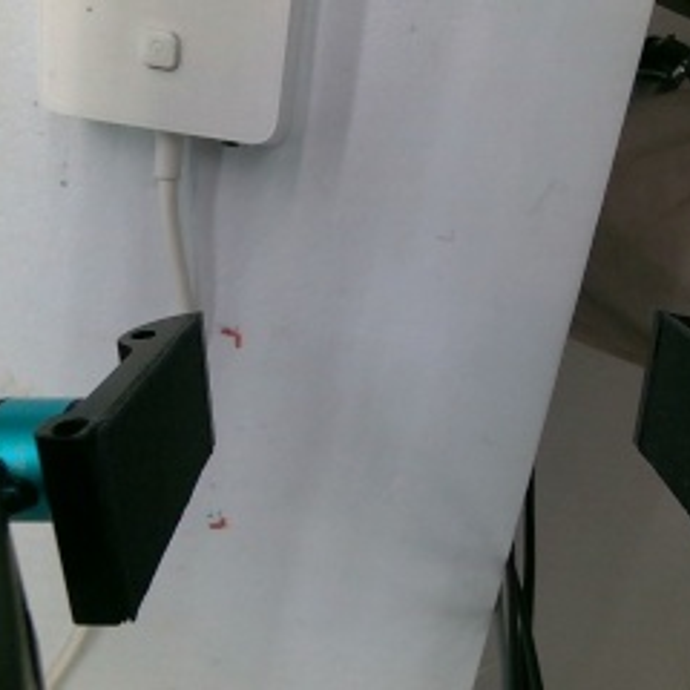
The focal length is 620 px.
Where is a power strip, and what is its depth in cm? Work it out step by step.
Position in the image: (165, 64)
Endpoints: (41, 71), (291, 71)
Apparent span = 291 − 41 = 250 px
Physical span ≈ 8.8 cm
Depth = focal length × physical span ÷ apparent span = 620 × 8.8 ÷ 250 = 21.8 cm
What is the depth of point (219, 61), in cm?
21.5
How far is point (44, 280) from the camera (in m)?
0.27
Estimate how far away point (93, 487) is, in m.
0.07
